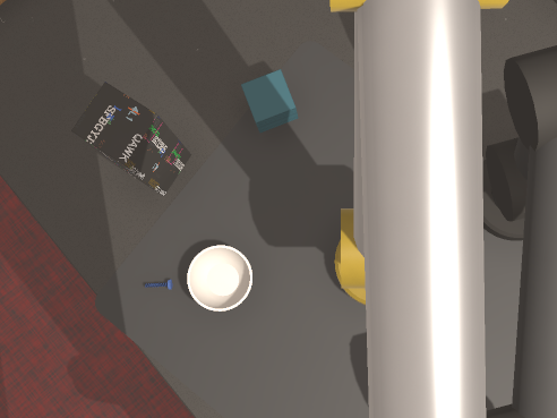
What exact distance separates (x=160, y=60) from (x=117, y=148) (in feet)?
0.838

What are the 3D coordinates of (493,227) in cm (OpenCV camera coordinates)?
(25.6, 2.2, 102.0)

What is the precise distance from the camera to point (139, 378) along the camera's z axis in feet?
6.345

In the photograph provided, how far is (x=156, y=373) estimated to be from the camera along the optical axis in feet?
6.341

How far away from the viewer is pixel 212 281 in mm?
1067

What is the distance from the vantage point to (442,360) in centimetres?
43.2

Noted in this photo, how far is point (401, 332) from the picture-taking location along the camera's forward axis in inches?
17.12

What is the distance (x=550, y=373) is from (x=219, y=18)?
2.085 feet

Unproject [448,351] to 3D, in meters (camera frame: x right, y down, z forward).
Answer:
(0.086, 0.072, 0.431)

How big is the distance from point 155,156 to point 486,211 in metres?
0.395

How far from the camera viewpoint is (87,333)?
195.9 centimetres

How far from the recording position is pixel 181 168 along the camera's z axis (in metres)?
1.092

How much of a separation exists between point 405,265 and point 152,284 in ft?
2.230

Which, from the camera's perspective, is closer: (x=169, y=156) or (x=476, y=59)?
(x=476, y=59)

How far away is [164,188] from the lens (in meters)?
1.077

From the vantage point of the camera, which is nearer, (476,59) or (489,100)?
(476,59)

